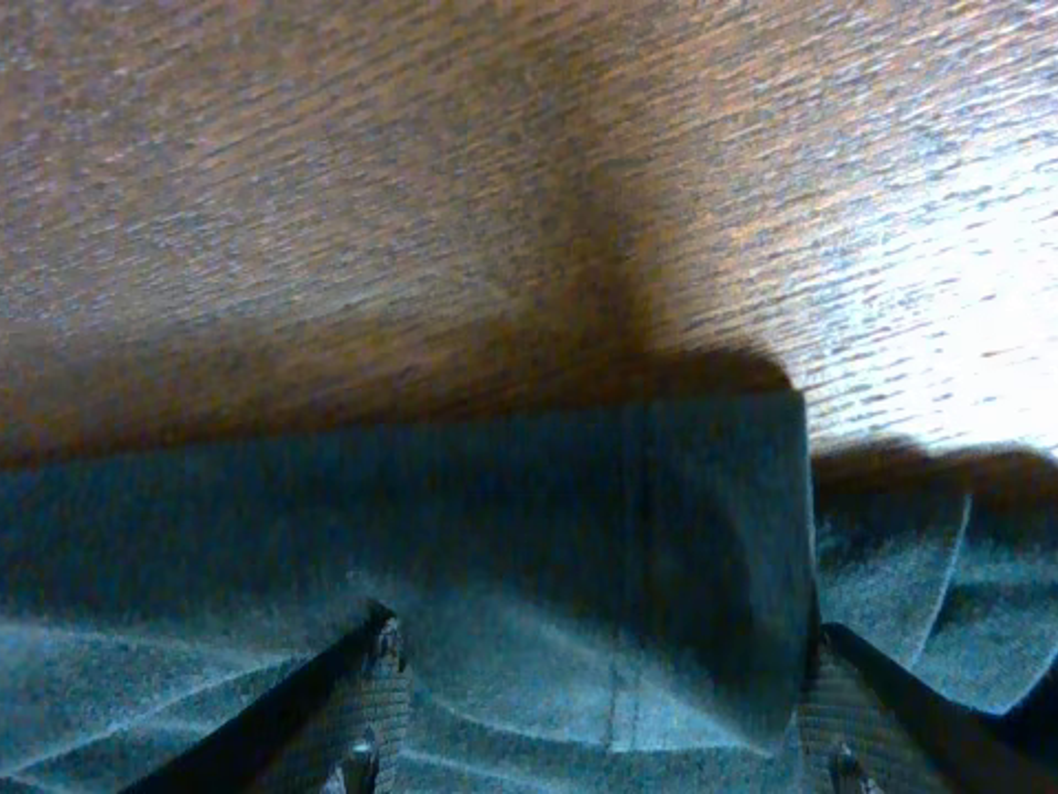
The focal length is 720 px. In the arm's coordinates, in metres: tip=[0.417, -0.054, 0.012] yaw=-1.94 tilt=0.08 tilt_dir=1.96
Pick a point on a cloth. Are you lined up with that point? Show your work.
Cloth: at (580, 543)
Going straight down, the gripper lands at: (600, 657)
Error right in the image ≈ -0.003 m
Error up in the image ≈ 0.016 m
Image right, in the arm's axes = (cos(yaw), sin(yaw)) = (cos(-1.94), sin(-1.94)) = (-0.361, -0.933)
Image up, in the arm's axes = (-sin(yaw), cos(yaw)) = (0.933, -0.361)
Move = error right × image right + error up × image up = -0.003 × (-0.361, -0.933) + 0.016 × (0.933, -0.361) = (0.016, -0.003) m
New position = tip + move = (0.417, -0.054) + (0.016, -0.003) = (0.433, -0.057) m
Distance to move = √(0.016² + (-0.003)²) = 0.016 m
Lined up (within 0.02 m)? 0.016 < 0.02, so yes
